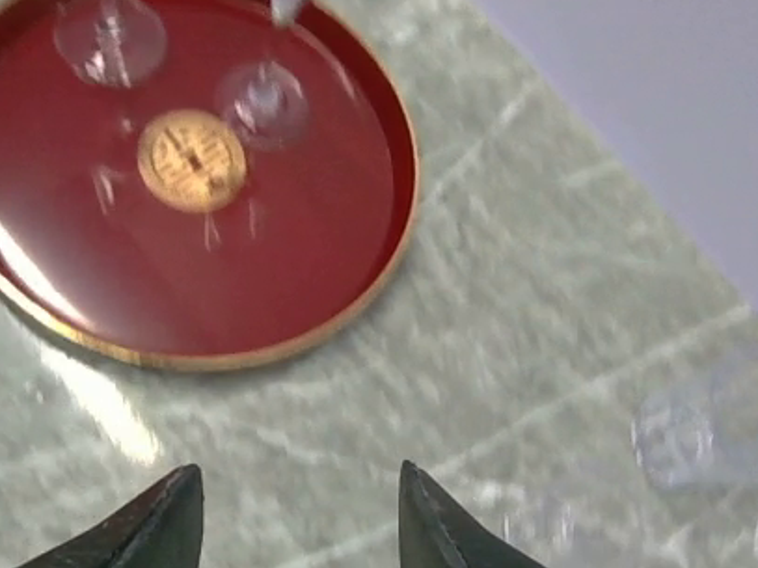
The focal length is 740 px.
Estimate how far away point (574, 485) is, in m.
0.491
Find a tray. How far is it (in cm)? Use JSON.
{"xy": [149, 284], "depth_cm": 45.8}
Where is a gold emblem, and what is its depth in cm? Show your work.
Pixel: (190, 155)
Opposite edges: (138, 161), (244, 161)
Apparent size = 244 - 138 = 106 px
Real size ≈ 7.0 cm
Distance = focal length × real size / apparent size = 740 × 7.0 / 106 = 48.9 cm
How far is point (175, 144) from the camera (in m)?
0.488
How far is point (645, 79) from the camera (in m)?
0.523
